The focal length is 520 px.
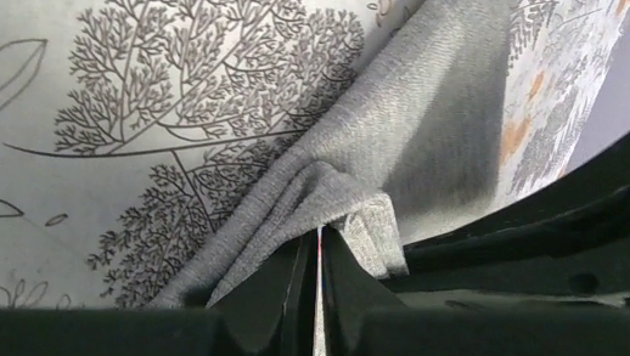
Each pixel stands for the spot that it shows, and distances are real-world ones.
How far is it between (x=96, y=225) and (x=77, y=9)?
42 millimetres

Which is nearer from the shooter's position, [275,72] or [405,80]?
[275,72]

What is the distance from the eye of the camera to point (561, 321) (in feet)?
0.11

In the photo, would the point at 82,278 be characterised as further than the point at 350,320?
Yes

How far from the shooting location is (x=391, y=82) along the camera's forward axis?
0.503 feet

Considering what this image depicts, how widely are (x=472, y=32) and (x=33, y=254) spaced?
0.478ft

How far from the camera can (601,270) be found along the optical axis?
0.16 metres

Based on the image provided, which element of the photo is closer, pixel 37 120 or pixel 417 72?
pixel 37 120

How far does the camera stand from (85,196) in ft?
0.32

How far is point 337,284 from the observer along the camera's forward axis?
96 mm

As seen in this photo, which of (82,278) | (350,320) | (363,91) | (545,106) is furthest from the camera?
(545,106)

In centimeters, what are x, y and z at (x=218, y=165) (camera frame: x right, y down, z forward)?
(-2.3, -0.3, 12.3)

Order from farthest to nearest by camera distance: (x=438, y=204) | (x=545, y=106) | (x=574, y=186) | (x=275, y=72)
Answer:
1. (x=545, y=106)
2. (x=438, y=204)
3. (x=574, y=186)
4. (x=275, y=72)

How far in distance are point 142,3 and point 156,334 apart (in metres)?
0.07

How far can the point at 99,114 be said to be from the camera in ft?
0.30

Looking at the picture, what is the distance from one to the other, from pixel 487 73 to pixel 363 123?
2.90 inches

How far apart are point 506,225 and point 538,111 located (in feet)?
0.75

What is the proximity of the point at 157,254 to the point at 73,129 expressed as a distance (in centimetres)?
4.0

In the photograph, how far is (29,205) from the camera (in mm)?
88

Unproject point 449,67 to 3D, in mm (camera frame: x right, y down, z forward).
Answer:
(45, -37, 174)

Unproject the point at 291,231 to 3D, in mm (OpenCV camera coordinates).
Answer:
(-6, 13, 131)

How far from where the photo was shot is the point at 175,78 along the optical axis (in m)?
0.10

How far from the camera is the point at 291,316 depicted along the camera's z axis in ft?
0.27
